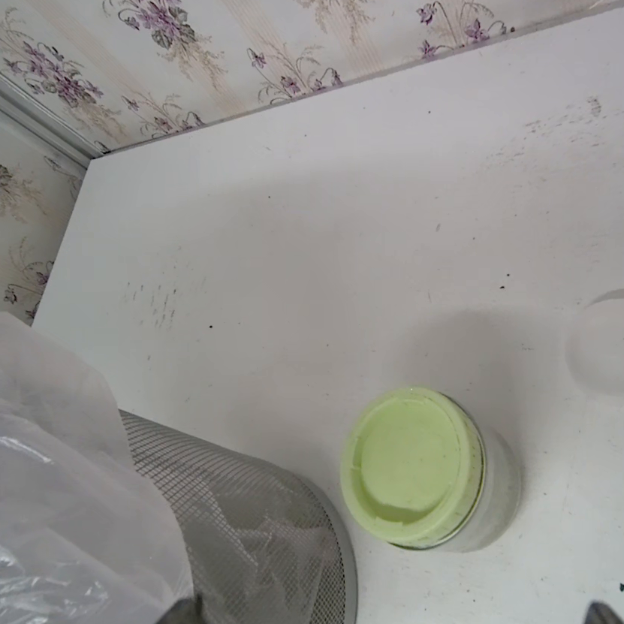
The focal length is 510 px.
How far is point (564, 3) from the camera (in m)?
0.499
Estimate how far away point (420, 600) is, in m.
0.356
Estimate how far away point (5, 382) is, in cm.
19.4
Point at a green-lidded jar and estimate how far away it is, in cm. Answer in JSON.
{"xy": [429, 469], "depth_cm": 27.3}
